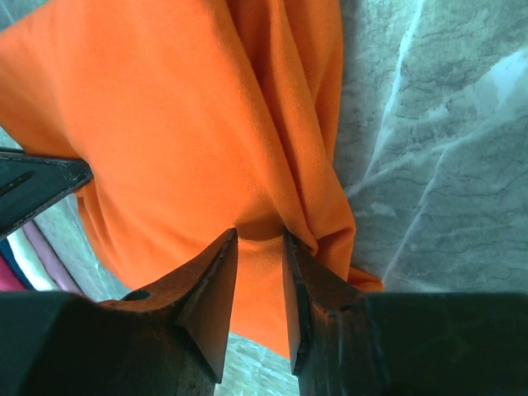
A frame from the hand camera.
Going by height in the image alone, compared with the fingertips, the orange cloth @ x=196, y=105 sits higher.
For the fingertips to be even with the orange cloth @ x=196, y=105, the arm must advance 2 centimetres.
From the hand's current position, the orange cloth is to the left.
